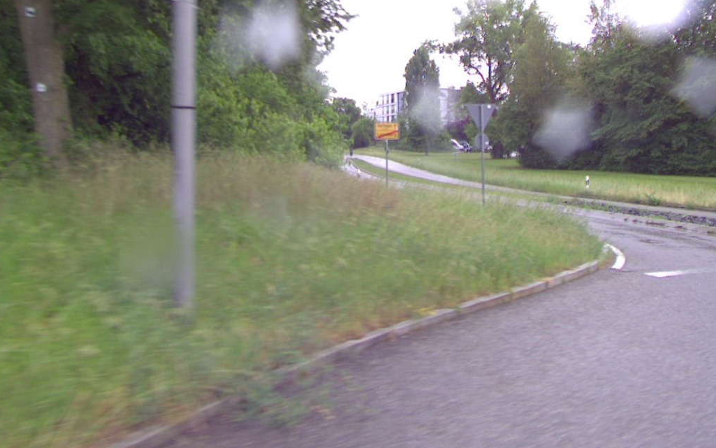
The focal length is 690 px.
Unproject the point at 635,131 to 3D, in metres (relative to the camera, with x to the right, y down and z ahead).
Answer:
(21.72, -7.00, 53.72)

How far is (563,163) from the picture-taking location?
6560 centimetres

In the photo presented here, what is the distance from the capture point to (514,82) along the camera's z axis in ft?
235

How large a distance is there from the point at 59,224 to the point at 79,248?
0.54 meters

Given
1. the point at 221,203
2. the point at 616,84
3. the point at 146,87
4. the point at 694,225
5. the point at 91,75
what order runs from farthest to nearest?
the point at 616,84 > the point at 146,87 > the point at 91,75 > the point at 694,225 > the point at 221,203

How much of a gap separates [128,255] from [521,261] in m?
4.29

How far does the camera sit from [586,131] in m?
62.4

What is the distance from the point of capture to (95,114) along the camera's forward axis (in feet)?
65.6

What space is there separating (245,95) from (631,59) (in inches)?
1520

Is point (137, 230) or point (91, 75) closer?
point (137, 230)

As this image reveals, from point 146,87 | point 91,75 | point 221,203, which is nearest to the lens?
point 221,203

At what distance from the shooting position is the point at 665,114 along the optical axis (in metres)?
51.6

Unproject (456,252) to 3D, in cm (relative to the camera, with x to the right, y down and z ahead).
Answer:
(113, 31, 805)

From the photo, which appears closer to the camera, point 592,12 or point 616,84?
point 616,84

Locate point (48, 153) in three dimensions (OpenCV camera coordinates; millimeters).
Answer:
(-4471, -986, 10012)

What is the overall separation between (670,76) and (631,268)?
4944 cm

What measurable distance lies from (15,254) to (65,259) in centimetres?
35

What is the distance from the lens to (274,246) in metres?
6.35

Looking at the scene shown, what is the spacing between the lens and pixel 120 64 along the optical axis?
19846 mm

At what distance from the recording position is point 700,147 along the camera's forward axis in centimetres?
5110

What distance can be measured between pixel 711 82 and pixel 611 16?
15.7 meters

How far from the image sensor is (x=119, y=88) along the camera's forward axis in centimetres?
2046

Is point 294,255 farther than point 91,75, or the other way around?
point 91,75
